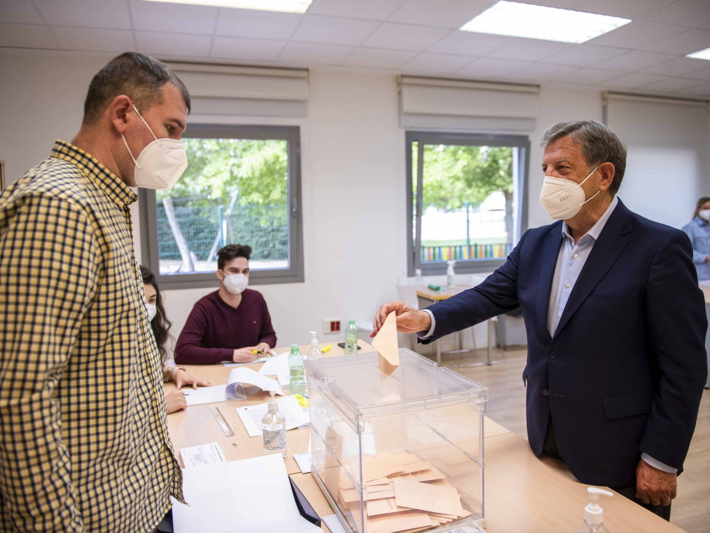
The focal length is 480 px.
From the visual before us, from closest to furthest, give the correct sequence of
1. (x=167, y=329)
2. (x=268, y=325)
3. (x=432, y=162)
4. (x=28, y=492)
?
(x=28, y=492) → (x=167, y=329) → (x=268, y=325) → (x=432, y=162)

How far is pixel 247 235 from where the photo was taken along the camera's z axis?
4715 millimetres

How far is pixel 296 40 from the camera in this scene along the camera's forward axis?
153 inches

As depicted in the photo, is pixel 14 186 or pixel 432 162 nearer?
pixel 14 186

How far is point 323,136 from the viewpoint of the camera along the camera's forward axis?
15.6ft

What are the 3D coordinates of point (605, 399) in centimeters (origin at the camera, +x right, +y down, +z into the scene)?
(68, 36, 131)

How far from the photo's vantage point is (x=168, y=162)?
1.15 meters

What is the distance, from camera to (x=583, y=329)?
4.37 ft

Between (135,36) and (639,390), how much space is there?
157 inches

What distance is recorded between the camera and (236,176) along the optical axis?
181 inches

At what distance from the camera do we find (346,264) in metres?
4.96

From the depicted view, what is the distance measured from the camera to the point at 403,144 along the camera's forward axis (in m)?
5.08

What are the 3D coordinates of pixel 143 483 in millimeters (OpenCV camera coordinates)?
(-407, 417, 923)

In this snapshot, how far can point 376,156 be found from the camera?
4.98 metres

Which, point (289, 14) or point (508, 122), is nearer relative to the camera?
point (289, 14)

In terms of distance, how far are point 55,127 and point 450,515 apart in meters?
4.40

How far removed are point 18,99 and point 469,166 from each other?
4366 millimetres

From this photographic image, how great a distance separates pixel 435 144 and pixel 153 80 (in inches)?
179

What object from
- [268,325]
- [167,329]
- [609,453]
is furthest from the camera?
[268,325]

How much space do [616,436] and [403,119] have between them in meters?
4.17

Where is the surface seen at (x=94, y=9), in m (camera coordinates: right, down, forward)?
(-1.72, -1.70, 3.16)

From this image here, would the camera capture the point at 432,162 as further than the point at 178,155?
Yes

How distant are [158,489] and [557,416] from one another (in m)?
1.05
